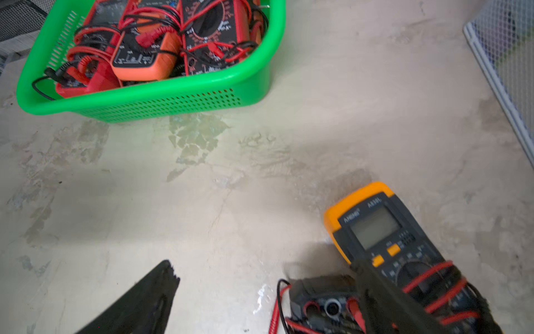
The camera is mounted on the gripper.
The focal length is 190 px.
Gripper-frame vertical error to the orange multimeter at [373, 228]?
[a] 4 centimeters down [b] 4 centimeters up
[a]
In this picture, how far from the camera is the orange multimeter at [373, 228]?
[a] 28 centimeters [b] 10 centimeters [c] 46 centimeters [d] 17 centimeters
[d]
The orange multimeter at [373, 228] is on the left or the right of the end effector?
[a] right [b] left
[a]
